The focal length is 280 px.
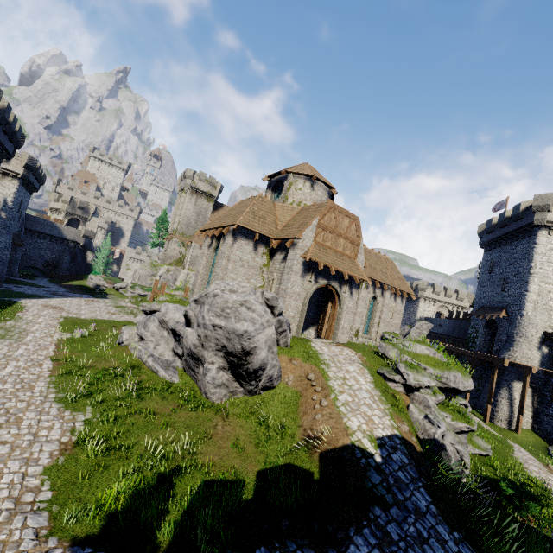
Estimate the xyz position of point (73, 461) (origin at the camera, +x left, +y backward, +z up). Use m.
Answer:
(6.04, -8.24, -5.52)

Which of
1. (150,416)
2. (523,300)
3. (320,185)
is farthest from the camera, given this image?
(523,300)

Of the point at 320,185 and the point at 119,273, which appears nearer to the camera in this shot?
the point at 320,185

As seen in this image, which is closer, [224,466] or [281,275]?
[224,466]

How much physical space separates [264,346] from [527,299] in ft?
97.5

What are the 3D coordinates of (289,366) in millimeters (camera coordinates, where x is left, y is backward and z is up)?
(-678, -14000, -4572)

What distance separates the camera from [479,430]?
67.3ft

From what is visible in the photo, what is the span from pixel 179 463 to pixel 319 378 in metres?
6.80

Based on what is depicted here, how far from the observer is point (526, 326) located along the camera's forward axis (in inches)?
1057

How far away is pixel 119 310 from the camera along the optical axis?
33.7 metres

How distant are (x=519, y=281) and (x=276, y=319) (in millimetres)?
29509

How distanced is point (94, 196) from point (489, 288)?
299 feet

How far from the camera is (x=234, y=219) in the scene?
60.7 ft

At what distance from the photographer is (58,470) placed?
25.6 ft

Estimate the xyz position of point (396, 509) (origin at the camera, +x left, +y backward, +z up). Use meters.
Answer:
(-3.43, -7.92, -6.67)

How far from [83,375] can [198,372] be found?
18.5ft

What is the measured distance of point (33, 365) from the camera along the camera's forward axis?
44.5ft

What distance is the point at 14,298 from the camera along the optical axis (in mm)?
27641

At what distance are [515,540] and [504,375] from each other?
74.4 feet

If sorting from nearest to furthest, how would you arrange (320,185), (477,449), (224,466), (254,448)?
(224,466) → (254,448) → (477,449) → (320,185)

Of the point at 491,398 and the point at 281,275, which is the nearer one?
the point at 281,275

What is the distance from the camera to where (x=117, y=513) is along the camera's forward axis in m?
6.91

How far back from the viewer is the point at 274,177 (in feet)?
76.2
